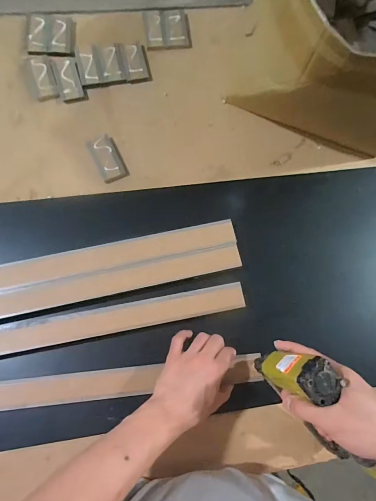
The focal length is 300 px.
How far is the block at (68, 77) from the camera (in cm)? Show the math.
Edges: (61, 57), (74, 101)
Physical size ≈ 8.1 cm
Size in pixels = √((74 − 61)² + (101 − 57)²) = 46 px
Distance = focal length × physical size / size in pixels = 300 × 8.1 / 46 = 52.8 cm
